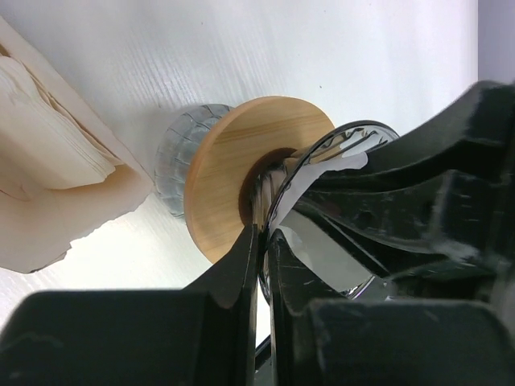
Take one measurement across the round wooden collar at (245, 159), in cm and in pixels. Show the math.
Physical size ≈ 10.1 cm
Edge pixels: (187, 227), (298, 98)
Size in pixels = sqrt((298 - 187)^2 + (227 - 98)^2) = 170 px
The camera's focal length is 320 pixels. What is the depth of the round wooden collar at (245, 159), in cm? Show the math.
Distance from the camera = focal length * physical size / size in pixels = 320 * 10.1 / 170 = 19.0 cm
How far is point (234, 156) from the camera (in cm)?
17.8
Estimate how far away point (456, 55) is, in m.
0.52
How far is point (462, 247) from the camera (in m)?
0.07
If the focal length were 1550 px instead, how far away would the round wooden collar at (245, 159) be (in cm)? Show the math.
Distance from the camera = focal length * physical size / size in pixels = 1550 * 10.1 / 170 = 92.1 cm
